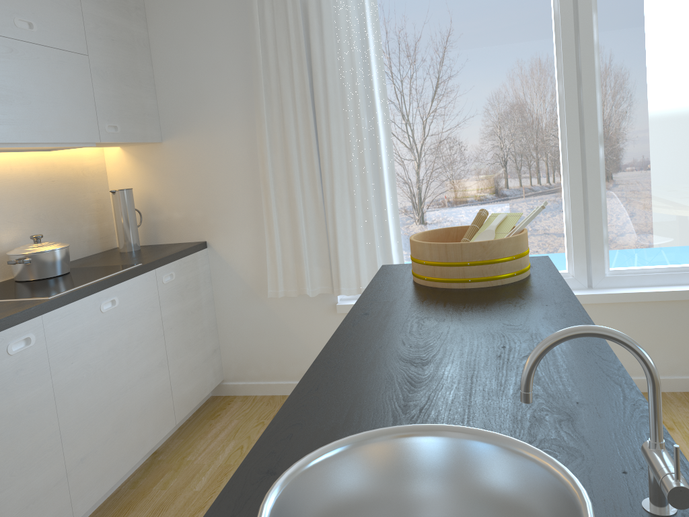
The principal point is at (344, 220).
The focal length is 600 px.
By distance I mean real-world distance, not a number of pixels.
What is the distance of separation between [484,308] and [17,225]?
2351mm

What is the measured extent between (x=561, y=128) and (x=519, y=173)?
1.02 ft

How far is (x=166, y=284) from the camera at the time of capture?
9.94 ft

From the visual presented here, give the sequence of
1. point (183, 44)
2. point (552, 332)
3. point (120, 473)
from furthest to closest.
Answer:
point (183, 44) → point (120, 473) → point (552, 332)

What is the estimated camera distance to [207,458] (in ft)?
9.36

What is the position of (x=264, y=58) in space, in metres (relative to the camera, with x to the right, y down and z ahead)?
(-0.43, -0.88, 3.24)

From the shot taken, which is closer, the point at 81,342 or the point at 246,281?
the point at 81,342

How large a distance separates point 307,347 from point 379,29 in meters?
1.82

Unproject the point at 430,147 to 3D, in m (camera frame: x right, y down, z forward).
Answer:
(0.47, -0.40, 3.27)

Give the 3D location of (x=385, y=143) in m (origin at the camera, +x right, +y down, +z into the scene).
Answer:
(0.22, -0.42, 3.19)

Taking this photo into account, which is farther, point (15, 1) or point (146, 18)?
point (146, 18)

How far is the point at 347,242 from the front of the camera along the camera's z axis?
321cm

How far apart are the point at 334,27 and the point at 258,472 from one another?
2.67 m

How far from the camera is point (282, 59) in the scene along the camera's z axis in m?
3.21

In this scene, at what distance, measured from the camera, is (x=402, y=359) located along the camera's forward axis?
1.23m

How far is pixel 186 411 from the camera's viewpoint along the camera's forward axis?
3.13m

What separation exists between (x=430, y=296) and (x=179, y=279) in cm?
184

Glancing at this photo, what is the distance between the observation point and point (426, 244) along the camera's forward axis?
182 centimetres

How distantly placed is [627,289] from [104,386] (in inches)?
101

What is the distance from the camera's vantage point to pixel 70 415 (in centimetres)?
227

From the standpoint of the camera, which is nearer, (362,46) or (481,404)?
(481,404)

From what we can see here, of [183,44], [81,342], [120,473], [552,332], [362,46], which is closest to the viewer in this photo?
[552,332]

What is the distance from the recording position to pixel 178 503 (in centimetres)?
250
